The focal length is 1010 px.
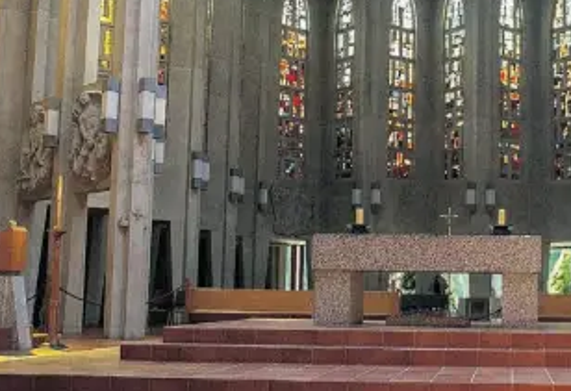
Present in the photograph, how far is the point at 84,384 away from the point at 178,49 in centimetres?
1539

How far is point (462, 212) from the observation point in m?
27.4

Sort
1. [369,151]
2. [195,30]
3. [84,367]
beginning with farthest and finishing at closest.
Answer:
[369,151]
[195,30]
[84,367]

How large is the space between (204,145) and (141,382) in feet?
54.3

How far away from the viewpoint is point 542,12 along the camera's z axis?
28.9 m

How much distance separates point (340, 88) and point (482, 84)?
4071 millimetres

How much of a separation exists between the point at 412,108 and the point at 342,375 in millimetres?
20671

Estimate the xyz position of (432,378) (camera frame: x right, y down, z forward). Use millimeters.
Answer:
(1255, 1556, 8605)

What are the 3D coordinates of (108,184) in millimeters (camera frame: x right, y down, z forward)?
(-2941, -200, 17489)

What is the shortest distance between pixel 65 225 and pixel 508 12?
1603cm

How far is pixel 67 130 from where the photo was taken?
1839 cm

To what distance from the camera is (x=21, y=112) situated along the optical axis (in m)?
20.1

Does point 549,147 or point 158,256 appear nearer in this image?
point 158,256

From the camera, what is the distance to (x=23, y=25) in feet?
66.6

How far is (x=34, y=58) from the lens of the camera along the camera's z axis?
20.0m

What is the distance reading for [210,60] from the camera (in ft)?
83.9

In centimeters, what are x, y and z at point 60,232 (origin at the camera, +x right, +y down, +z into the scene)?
(-287, 47, 1352)

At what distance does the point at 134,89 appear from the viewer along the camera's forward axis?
16.7 m

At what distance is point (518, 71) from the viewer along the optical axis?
28795 mm

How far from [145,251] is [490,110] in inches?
545

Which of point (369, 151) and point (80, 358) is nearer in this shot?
point (80, 358)

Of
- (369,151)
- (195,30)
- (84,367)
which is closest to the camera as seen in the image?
(84,367)

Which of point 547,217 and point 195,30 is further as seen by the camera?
point 547,217
